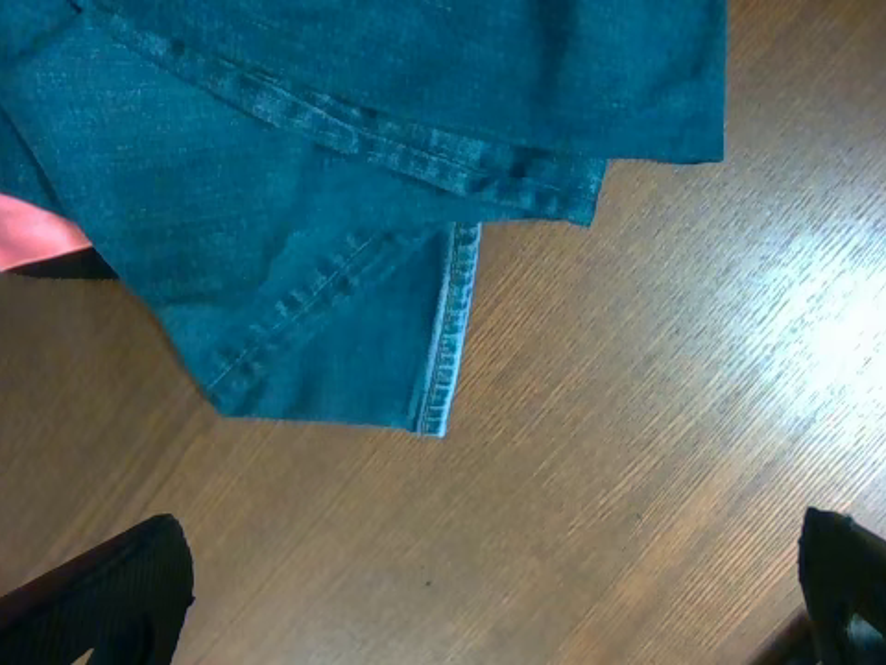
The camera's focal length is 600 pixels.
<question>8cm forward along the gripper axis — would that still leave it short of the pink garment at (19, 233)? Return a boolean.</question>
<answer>True</answer>
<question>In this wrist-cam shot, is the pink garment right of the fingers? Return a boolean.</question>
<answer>False</answer>
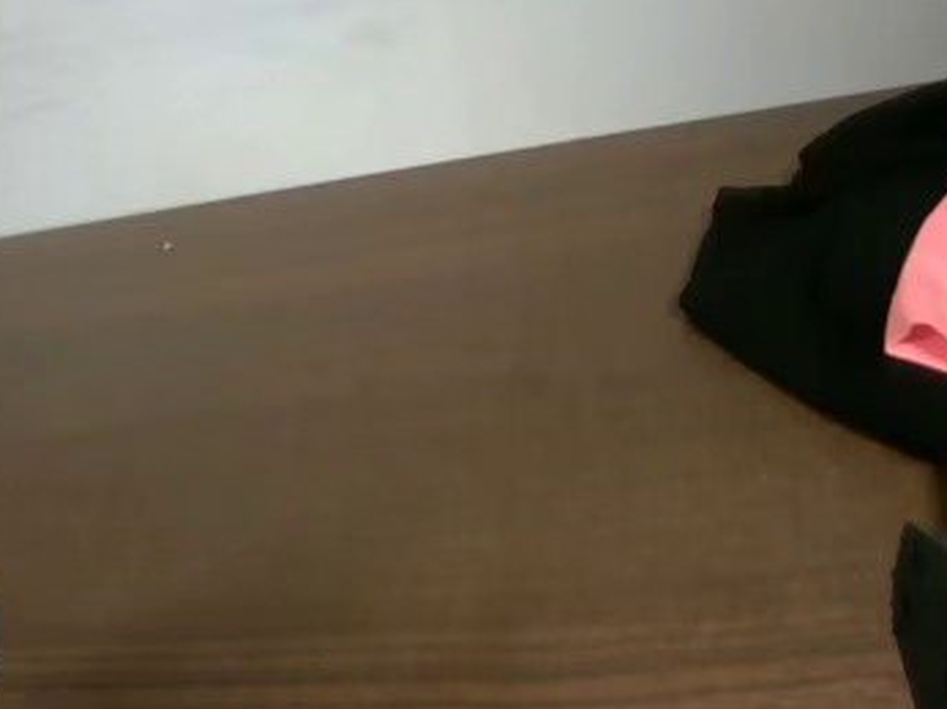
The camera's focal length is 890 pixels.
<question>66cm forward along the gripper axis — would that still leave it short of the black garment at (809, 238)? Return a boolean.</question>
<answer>False</answer>
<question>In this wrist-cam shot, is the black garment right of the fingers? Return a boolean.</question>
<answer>True</answer>
